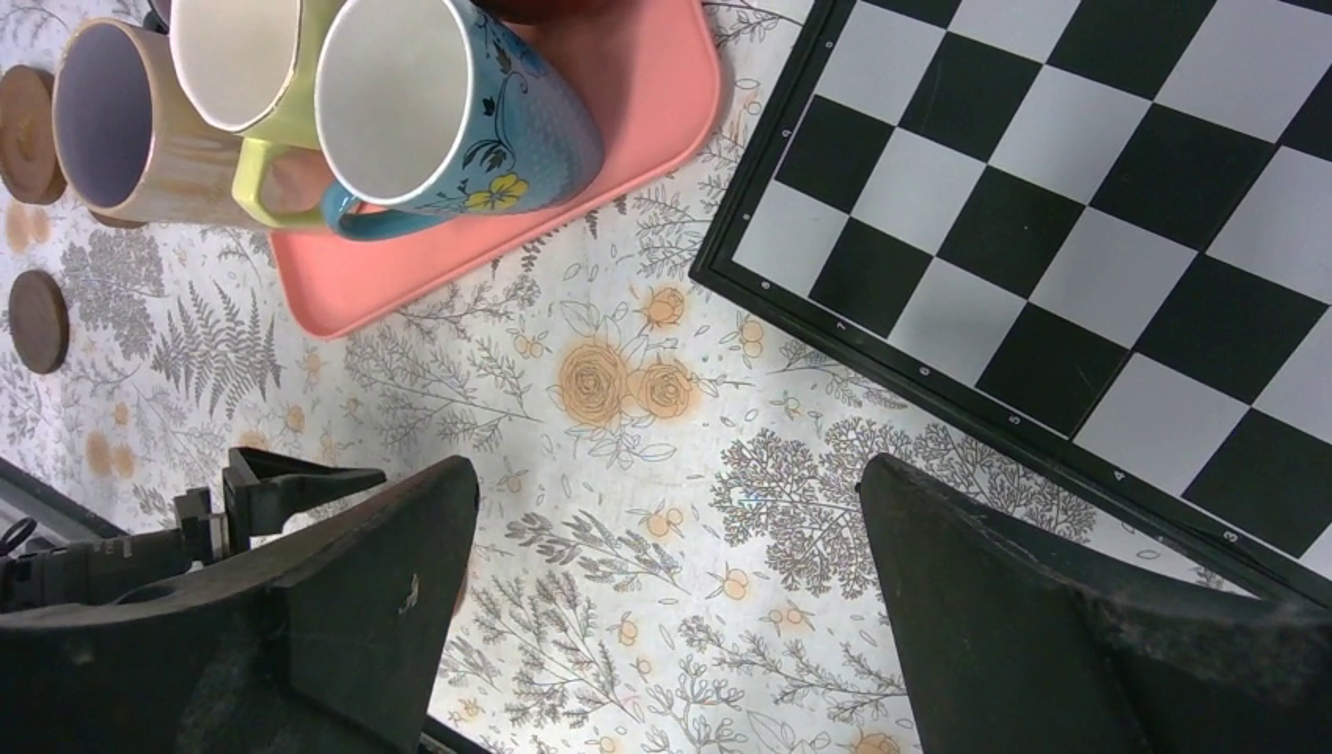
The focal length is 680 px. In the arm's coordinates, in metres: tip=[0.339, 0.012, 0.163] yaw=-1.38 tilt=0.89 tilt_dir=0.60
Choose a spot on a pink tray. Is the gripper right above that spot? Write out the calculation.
Pink tray: at (630, 54)
Where the gripper would land: (837, 400)
Offset right in the picture ≈ -0.098 m
Offset up in the picture ≈ 0.158 m
Picture right, in the arm's axes = (cos(yaw), sin(yaw)) = (cos(-1.38), sin(-1.38)) = (0.190, -0.982)
Picture up, in the arm's axes = (-sin(yaw), cos(yaw)) = (0.982, 0.190)
Move = offset right × picture right + offset up × picture up = -0.098 × (0.190, -0.982) + 0.158 × (0.982, 0.190) = (0.137, 0.126) m
New position = tip + move = (0.339, 0.012) + (0.137, 0.126) = (0.476, 0.138) m
Distance to move = √(0.137² + 0.126²) = 0.186 m
Lined up (within 0.02 m)? 0.186 ≥ 0.02, so no
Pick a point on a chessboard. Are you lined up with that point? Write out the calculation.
Chessboard: at (1024, 215)
Where the gripper would land: (837, 400)
Offset right in the picture ≈ 0.069 m
Offset up in the picture ≈ 0.069 m
Picture right, in the arm's axes = (cos(yaw), sin(yaw)) = (cos(-1.38), sin(-1.38)) = (0.190, -0.982)
Picture up, in the arm's axes = (-sin(yaw), cos(yaw)) = (0.982, 0.190)
Move = offset right × picture right + offset up × picture up = 0.069 × (0.190, -0.982) + 0.069 × (0.982, 0.190) = (0.081, -0.055) m
New position = tip + move = (0.339, 0.012) + (0.081, -0.055) = (0.420, -0.043) m
Distance to move = √(0.081² + (-0.055)²) = 0.098 m
Lined up (within 0.02 m)? 0.098 ≥ 0.02, so no
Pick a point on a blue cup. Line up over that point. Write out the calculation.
Blue cup: at (428, 113)
Where the gripper would land: (837, 400)
Offset right in the picture ≈ -0.154 m
Offset up in the picture ≈ 0.120 m
Picture right, in the arm's axes = (cos(yaw), sin(yaw)) = (cos(-1.38), sin(-1.38)) = (0.190, -0.982)
Picture up, in the arm's axes = (-sin(yaw), cos(yaw)) = (0.982, 0.190)
Move = offset right × picture right + offset up × picture up = -0.154 × (0.190, -0.982) + 0.120 × (0.982, 0.190) = (0.089, 0.174) m
New position = tip + move = (0.339, 0.012) + (0.089, 0.174) = (0.428, 0.186) m
Distance to move = √(0.089² + 0.174²) = 0.195 m
Lined up to begin with (within 0.02 m)? 0.195 ≥ 0.02, so no
